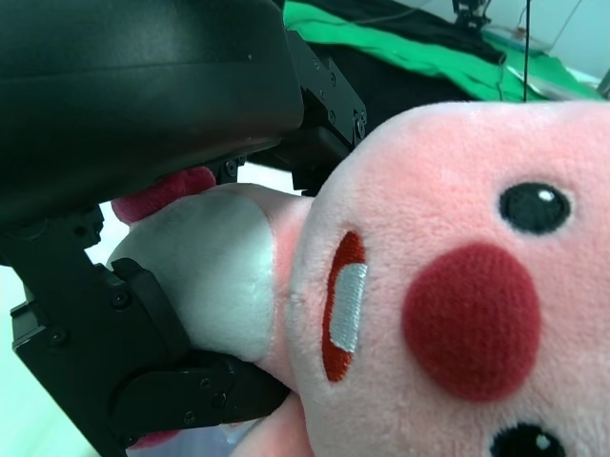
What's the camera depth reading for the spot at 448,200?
7.0 cm
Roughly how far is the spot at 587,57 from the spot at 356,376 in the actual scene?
198.5 cm
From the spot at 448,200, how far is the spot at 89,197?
6.4 cm
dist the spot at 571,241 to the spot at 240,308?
6.9 cm
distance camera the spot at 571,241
6.1 cm
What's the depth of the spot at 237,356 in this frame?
9.5 cm
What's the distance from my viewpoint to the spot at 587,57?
153.3 cm
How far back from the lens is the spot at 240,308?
9.1 cm
